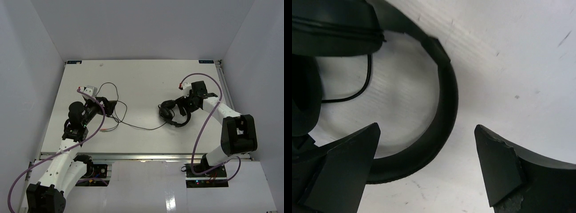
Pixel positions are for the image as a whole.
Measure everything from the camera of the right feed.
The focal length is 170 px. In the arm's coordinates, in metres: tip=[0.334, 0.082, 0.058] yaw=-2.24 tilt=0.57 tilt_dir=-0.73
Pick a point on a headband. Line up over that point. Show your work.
Headband: at (445, 107)
Where the gripper would land: (426, 111)
Offset right in the picture: about 0.018 m
Offset up in the picture: about 0.011 m
Picture right, in the arm's axes = (cos(yaw), sin(yaw)) = (cos(-2.24), sin(-2.24)) = (-0.620, -0.784)
Picture up, in the arm's axes = (-sin(yaw), cos(yaw)) = (0.784, -0.620)
Move = offset right * picture right + offset up * picture up = 0.018 * (-0.620, -0.784) + 0.011 * (0.784, -0.620) = (-0.003, -0.021) m
Goal = tip + move = (0.334, 0.082) + (-0.003, -0.021) = (0.331, 0.061) m
Length of the move = sqrt((-0.003)^2 + (-0.021)^2) = 0.021 m
Lined up to begin with (within 0.02 m)? 0.021 >= 0.02, so no
